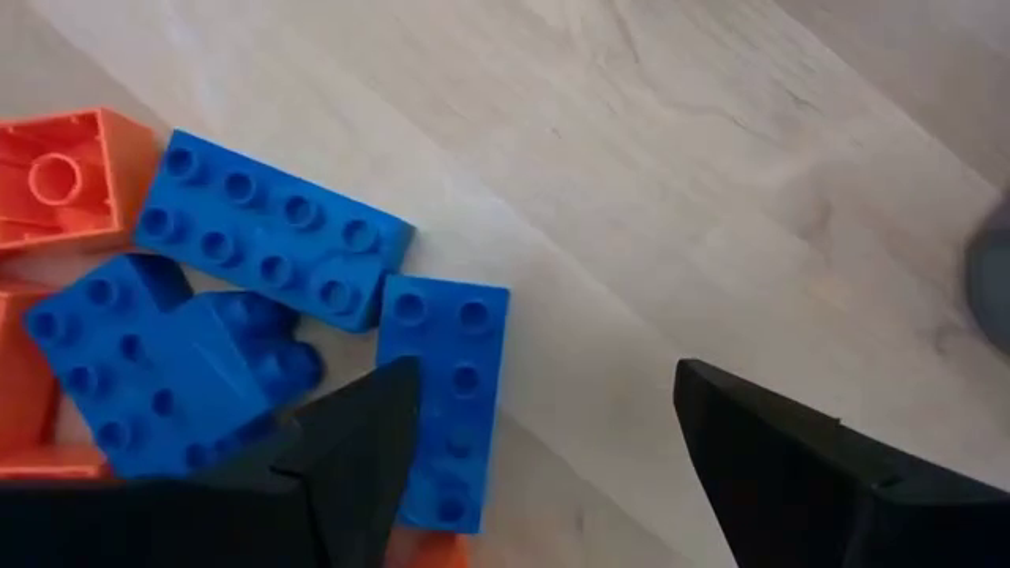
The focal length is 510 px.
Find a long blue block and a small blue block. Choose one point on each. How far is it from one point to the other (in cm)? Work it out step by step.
Long blue block: pixel (278, 245), depth ≈ 13.3 cm
Small blue block: pixel (450, 393), depth ≈ 12.8 cm
Offset in the image plane ≈ 5.9 cm
Depth offset = 13.3 - 12.8 = 0.5 cm
Distance = √(offset in the image plane² + depth offset²) = √(5.9² + 0.5²) = 5.9 cm
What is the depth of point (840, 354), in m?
0.150
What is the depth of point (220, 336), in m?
0.126
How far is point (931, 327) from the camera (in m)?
0.149
